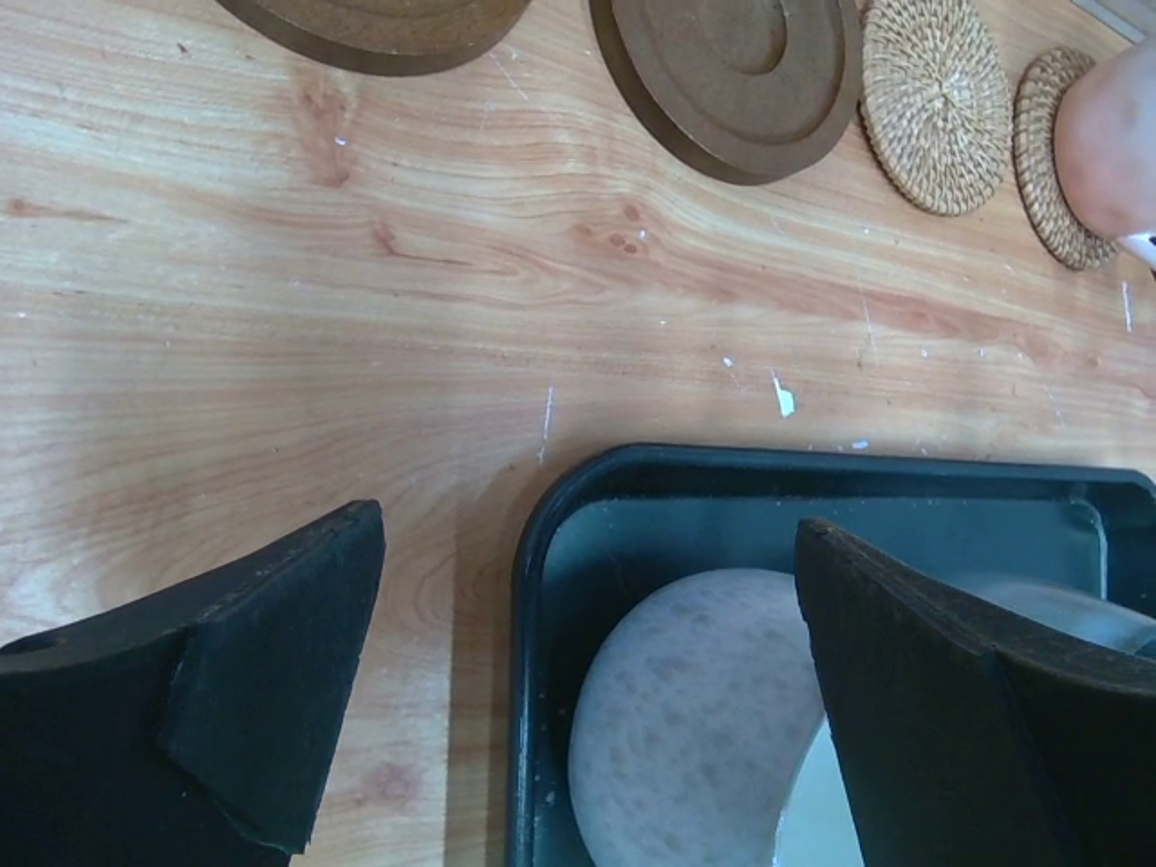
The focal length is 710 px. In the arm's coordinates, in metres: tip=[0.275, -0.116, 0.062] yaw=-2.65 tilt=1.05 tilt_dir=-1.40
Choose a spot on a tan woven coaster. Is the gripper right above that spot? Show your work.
Tan woven coaster: pixel (1053, 71)
Going straight down, the gripper lands at: (527, 523)
Gap right in the image ≈ 0.269 m
Gap up in the image ≈ 0.214 m
Image right, in the arm's axes = (cos(yaw), sin(yaw)) = (cos(-2.65), sin(-2.65)) = (-0.882, -0.472)
Image up, in the arm's axes = (-sin(yaw), cos(yaw)) = (0.472, -0.882)
Move = gap right · image right + gap up · image up = 0.269 · (-0.882, -0.472) + 0.214 · (0.472, -0.882) = (-0.136, -0.316) m
Goal = tip + move = (0.275, -0.116) + (-0.136, -0.316) = (0.139, -0.432) m
Distance to move = √((-0.136)² + (-0.316)²) = 0.344 m
Lined up (within 0.02 m)? 0.344 ≥ 0.02, so no
